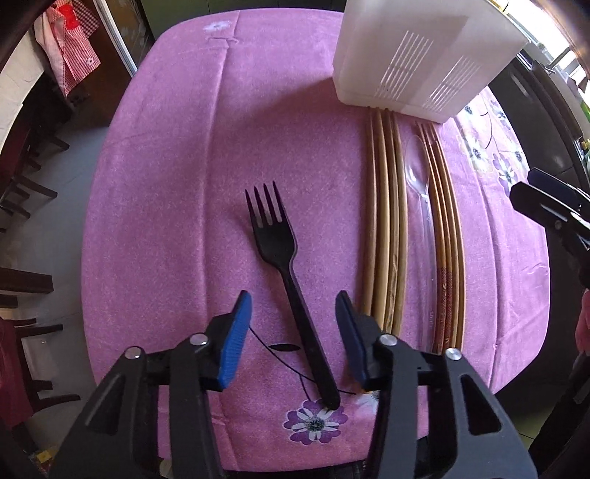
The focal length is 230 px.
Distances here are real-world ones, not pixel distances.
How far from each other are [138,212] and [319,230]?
14.2 cm

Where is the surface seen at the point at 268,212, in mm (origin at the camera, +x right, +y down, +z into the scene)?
(-17, -20, 157)

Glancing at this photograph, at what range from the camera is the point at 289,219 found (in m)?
0.157

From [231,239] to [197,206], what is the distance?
0.119 feet

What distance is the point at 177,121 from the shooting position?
0.166 metres

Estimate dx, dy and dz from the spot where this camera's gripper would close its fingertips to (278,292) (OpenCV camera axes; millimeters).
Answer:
(-9, -1, 17)

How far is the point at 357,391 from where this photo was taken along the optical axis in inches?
5.40

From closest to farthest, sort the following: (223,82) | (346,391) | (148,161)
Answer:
1. (346,391)
2. (148,161)
3. (223,82)

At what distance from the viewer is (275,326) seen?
0.469ft

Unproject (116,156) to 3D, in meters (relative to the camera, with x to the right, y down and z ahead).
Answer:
(-0.167, -0.081, 0.156)

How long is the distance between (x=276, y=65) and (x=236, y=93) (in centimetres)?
6.0

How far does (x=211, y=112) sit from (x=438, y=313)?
25.9 cm

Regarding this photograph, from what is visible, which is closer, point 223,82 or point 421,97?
point 421,97

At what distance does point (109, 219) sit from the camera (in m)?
0.146

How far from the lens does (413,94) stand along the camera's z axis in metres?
0.152

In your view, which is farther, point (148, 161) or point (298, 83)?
point (298, 83)

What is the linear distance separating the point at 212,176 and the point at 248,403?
17.0 centimetres

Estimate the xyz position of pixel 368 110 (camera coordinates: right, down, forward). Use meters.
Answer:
(0.072, -0.125, 0.181)

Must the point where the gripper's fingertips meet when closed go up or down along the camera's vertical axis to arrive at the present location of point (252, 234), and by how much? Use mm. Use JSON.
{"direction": "up", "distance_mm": 40}

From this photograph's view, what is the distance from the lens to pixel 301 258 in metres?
0.152

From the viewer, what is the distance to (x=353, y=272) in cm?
15.3

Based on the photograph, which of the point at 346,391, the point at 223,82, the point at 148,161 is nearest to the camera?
the point at 346,391

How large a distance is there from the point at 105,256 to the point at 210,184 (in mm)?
111

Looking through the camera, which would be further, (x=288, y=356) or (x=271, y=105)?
(x=271, y=105)

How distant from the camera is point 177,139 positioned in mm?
163

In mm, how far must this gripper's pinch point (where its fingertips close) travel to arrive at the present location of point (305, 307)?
19

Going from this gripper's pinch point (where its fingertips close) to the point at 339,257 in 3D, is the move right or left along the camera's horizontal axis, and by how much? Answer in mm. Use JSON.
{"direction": "right", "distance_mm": 33}
